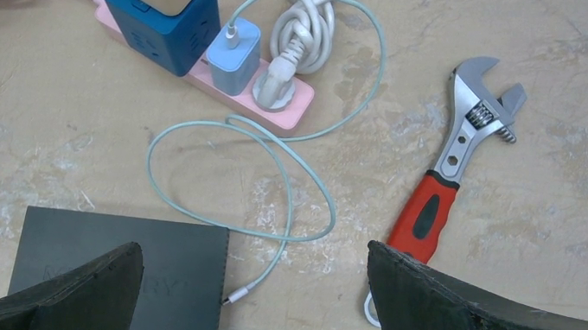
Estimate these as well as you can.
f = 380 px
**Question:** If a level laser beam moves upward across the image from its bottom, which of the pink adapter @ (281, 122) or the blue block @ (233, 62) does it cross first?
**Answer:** The pink adapter

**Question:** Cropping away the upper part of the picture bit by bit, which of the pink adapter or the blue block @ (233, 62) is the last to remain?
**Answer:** The pink adapter

